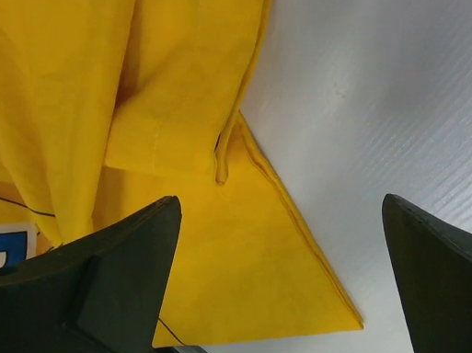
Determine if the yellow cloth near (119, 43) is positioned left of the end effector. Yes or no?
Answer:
Yes
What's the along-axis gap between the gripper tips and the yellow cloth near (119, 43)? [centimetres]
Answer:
Roughly 9.1 cm.
